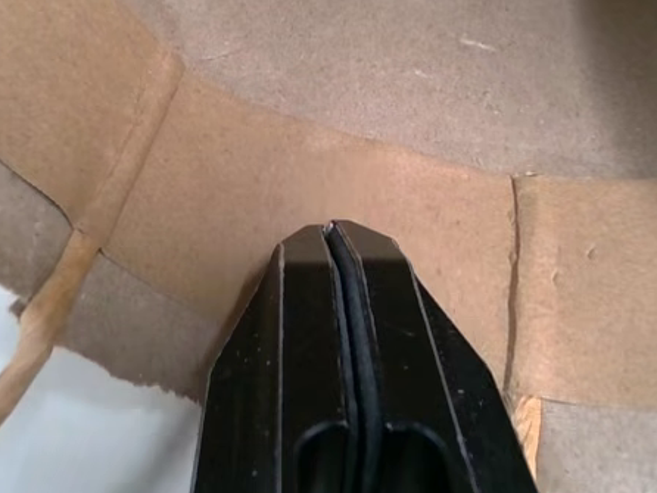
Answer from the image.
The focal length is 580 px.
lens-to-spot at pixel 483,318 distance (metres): 0.103
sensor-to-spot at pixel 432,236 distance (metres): 0.108
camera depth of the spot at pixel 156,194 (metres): 0.097
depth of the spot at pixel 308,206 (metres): 0.104
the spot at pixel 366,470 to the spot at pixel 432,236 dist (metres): 0.054
